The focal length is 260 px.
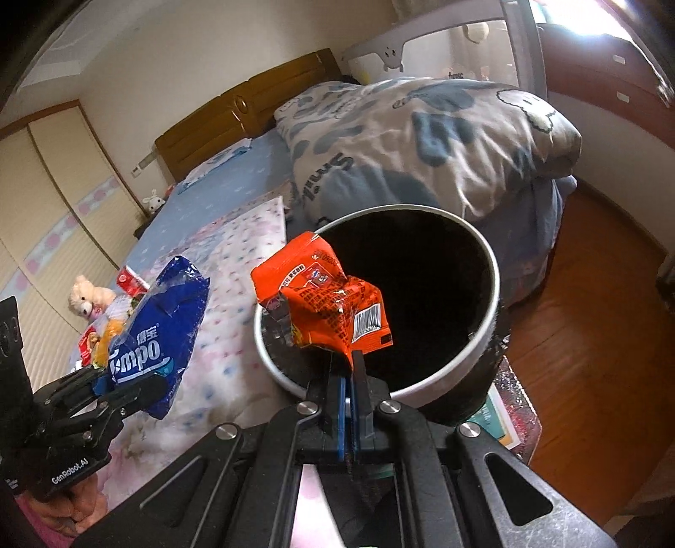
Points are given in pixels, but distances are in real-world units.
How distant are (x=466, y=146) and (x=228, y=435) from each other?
423mm

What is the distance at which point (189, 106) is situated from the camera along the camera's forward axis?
1582mm

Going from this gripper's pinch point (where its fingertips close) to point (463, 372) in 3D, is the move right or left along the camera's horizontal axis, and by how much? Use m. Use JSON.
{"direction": "right", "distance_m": 0.070}

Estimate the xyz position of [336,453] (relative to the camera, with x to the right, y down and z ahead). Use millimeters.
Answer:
(-2, 47, 64)

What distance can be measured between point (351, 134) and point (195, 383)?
525mm

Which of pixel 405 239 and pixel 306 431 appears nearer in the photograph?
pixel 306 431

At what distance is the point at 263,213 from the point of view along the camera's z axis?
0.423 meters

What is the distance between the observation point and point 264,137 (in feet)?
5.690

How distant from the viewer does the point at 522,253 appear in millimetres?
495

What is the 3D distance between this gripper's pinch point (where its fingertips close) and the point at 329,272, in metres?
0.046

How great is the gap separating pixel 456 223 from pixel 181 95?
2.607 m

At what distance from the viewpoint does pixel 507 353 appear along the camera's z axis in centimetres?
66.3

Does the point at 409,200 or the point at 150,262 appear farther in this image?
the point at 150,262

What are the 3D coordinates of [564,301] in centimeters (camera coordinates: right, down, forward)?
(78.8, 4.3, 67.7)

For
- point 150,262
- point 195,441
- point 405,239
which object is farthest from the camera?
point 150,262

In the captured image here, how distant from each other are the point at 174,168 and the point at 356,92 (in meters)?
1.897

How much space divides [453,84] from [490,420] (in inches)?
26.46

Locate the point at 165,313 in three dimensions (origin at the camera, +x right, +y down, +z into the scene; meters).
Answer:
(-0.111, 0.015, 0.135)

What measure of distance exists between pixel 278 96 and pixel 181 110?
916 millimetres

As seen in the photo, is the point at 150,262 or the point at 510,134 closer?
the point at 510,134

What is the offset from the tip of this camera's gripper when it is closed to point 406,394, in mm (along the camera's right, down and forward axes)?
(33, 20, 0)

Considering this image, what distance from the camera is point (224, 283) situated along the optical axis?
0.313 metres

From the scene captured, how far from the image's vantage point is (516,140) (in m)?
0.294

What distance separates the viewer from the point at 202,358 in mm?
229

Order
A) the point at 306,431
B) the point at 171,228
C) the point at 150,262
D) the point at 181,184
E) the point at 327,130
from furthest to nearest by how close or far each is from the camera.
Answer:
1. the point at 181,184
2. the point at 171,228
3. the point at 150,262
4. the point at 327,130
5. the point at 306,431

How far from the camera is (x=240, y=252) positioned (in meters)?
0.352

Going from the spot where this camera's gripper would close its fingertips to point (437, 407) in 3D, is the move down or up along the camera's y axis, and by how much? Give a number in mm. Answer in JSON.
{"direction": "down", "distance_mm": 47}
